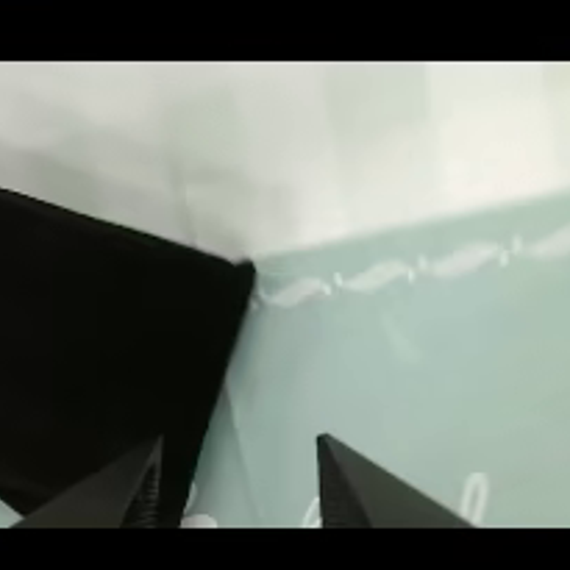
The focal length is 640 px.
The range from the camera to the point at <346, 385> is 11.1 inches.
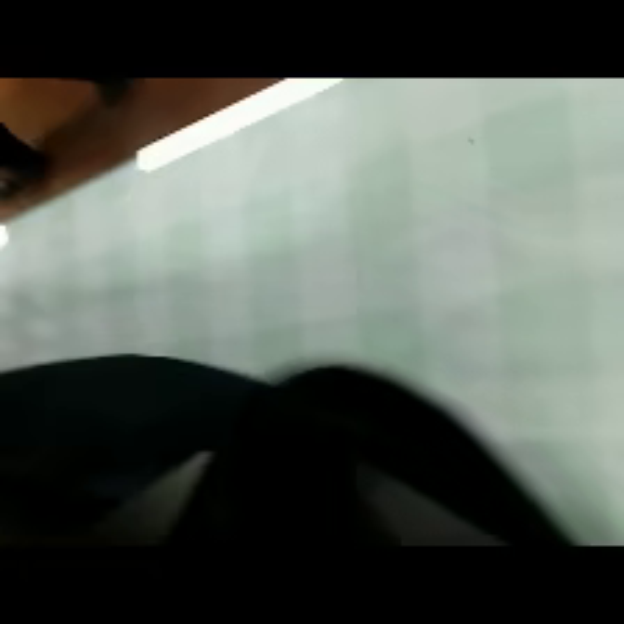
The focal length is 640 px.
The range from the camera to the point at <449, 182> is 12.6 inches.
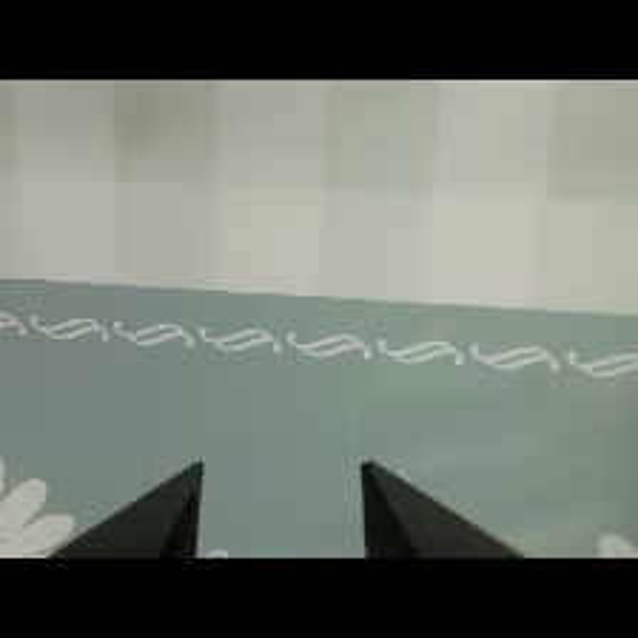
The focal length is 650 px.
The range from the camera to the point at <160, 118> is 9.9 inches.
